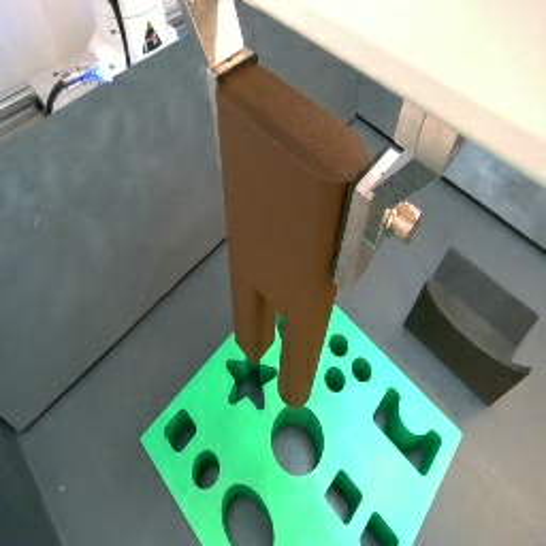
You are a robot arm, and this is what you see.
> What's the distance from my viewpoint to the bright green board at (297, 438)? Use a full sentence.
As far as I can tell, the bright green board at (297, 438) is 38.0 cm from the camera.
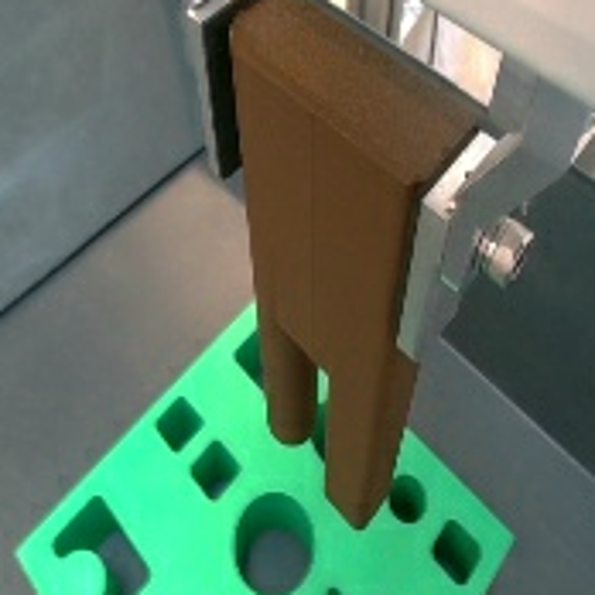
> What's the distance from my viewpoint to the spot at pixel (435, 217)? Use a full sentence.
As far as I can tell, the spot at pixel (435, 217) is 10.5 cm from the camera.
